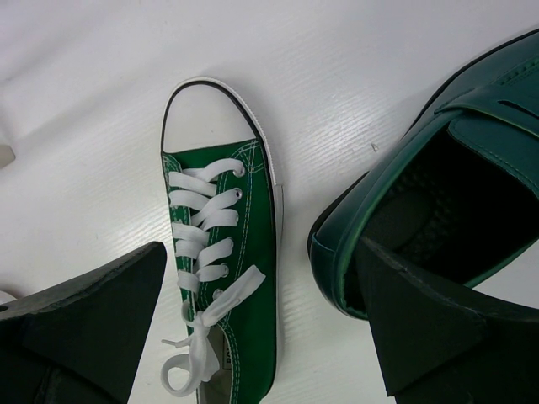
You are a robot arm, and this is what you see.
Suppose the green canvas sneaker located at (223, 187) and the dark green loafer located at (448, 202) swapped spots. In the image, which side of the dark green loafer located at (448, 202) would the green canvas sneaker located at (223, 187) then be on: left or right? Right
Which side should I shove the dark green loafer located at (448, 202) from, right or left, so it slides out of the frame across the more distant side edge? Right
